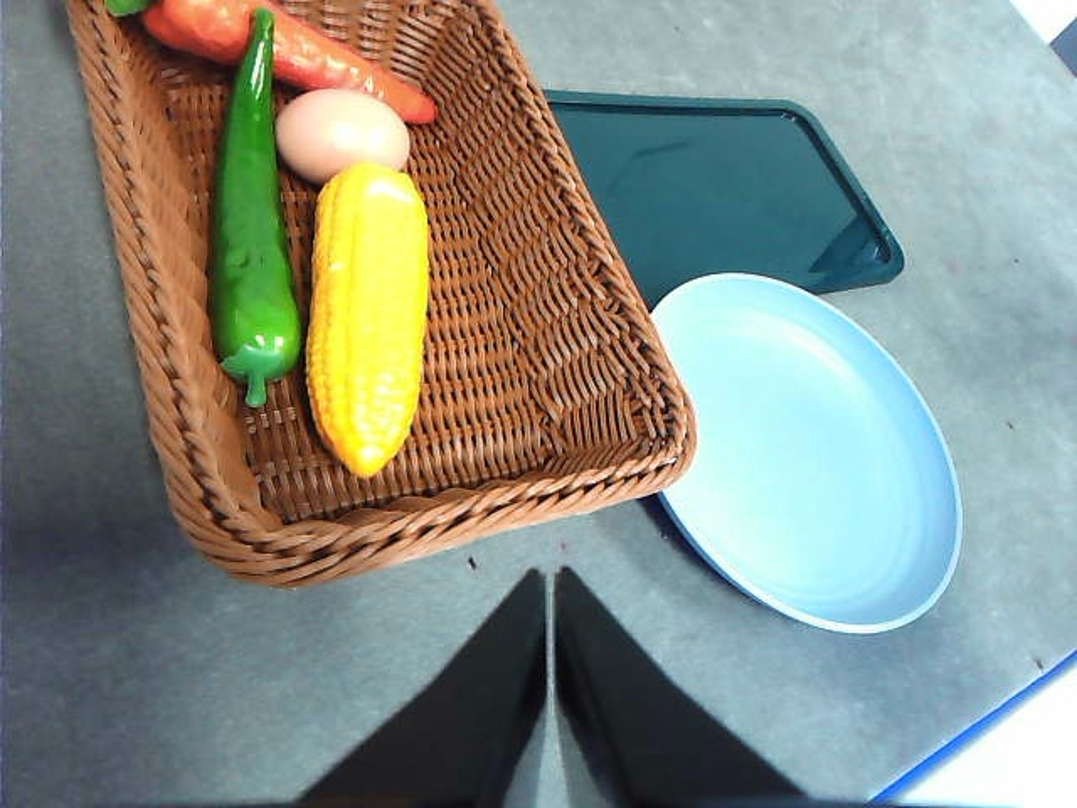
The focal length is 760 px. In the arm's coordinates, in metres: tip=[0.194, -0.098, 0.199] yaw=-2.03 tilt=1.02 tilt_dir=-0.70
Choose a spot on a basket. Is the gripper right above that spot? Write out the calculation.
Basket: at (556, 361)
Spot straight below the gripper: (367, 783)
Gap right in the image ~ 0.058 m
Gap up in the image ~ 0.175 m
Image right, in the arm's axes = (cos(yaw), sin(yaw)) = (cos(-2.03), sin(-2.03)) = (-0.443, -0.896)
Image up, in the arm's axes = (-sin(yaw), cos(yaw)) = (0.896, -0.443)
Move = gap right * image right + gap up * image up = 0.058 * (-0.443, -0.896) + 0.175 * (0.896, -0.443) = (0.131, -0.129) m
Target = tip + move = (0.194, -0.098) + (0.131, -0.129) = (0.325, -0.227) m
Length of the move = sqrt(0.131**2 + (-0.129)**2) = 0.184 m
Lined up (within 0.02 m)? 0.184 >= 0.02, so no
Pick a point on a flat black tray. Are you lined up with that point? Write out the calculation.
Flat black tray: at (724, 187)
Spot straight below the gripper: (367, 783)
Gap right in the image ~ 0.188 m
Gap up in the image ~ 0.372 m
Image right, in the arm's axes = (cos(yaw), sin(yaw)) = (cos(-2.03), sin(-2.03)) = (-0.443, -0.896)
Image up, in the arm's axes = (-sin(yaw), cos(yaw)) = (0.896, -0.443)
Move = gap right * image right + gap up * image up = 0.188 * (-0.443, -0.896) + 0.372 * (0.896, -0.443) = (0.250, -0.333) m
Target = tip + move = (0.194, -0.098) + (0.250, -0.333) = (0.444, -0.431) m
Length of the move = sqrt(0.250**2 + (-0.333)**2) = 0.416 m
Lined up (within 0.02 m)? 0.416 >= 0.02, so no
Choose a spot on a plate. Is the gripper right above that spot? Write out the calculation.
Plate: at (808, 457)
Spot straight below the gripper: (367, 783)
Gap right in the image ~ 0.220 m
Gap up in the image ~ 0.173 m
Image right, in the arm's axes = (cos(yaw), sin(yaw)) = (cos(-2.03), sin(-2.03)) = (-0.443, -0.896)
Image up, in the arm's axes = (-sin(yaw), cos(yaw)) = (0.896, -0.443)
Move = gap right * image right + gap up * image up = 0.220 * (-0.443, -0.896) + 0.173 * (0.896, -0.443) = (0.058, -0.274) m
Target = tip + move = (0.194, -0.098) + (0.058, -0.274) = (0.252, -0.372) m
Length of the move = sqrt(0.058**2 + (-0.274)**2) = 0.280 m
Lined up (within 0.02 m)? 0.280 >= 0.02, so no
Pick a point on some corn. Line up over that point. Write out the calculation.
Corn: at (367, 313)
Spot straight below the gripper: (367, 783)
Gap right in the image ~ -0.032 m
Gap up in the image ~ 0.150 m
Image right, in the arm's axes = (cos(yaw), sin(yaw)) = (cos(-2.03), sin(-2.03)) = (-0.443, -0.896)
Image up, in the arm's axes = (-sin(yaw), cos(yaw)) = (0.896, -0.443)
Move = gap right * image right + gap up * image up = -0.032 * (-0.443, -0.896) + 0.150 * (0.896, -0.443) = (0.149, -0.038) m
Target = tip + move = (0.194, -0.098) + (0.149, -0.038) = (0.343, -0.136) m
Length of the move = sqrt(0.149**2 + (-0.038)**2) = 0.154 m
Lined up before moving (within 0.02 m)? 0.154 >= 0.02, so no
